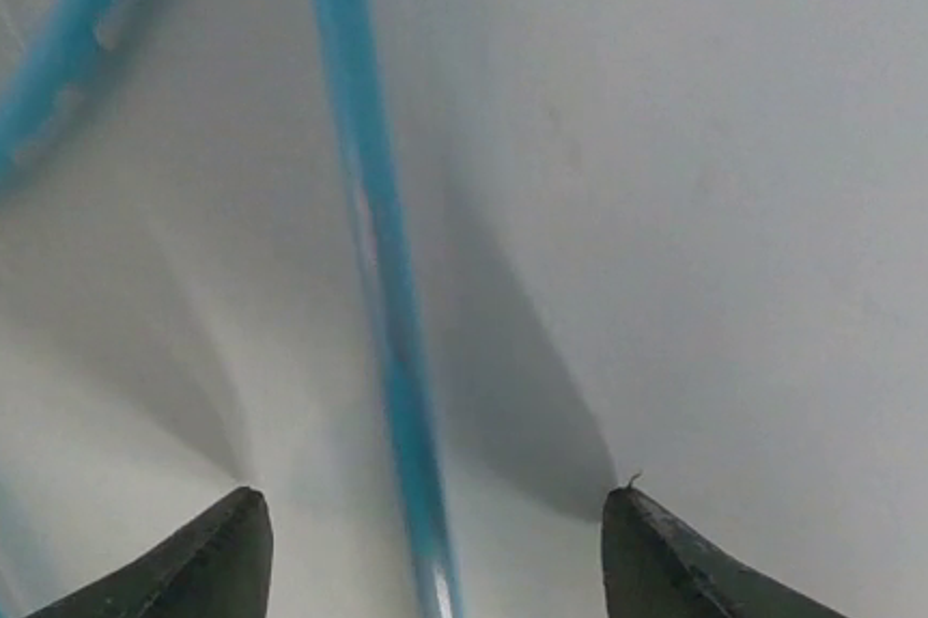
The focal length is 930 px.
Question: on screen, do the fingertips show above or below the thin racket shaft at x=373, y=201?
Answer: below

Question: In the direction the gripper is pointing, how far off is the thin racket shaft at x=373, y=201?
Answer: 1.1 inches

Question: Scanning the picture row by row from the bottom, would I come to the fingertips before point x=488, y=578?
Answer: no

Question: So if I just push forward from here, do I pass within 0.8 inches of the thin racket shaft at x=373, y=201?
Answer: no

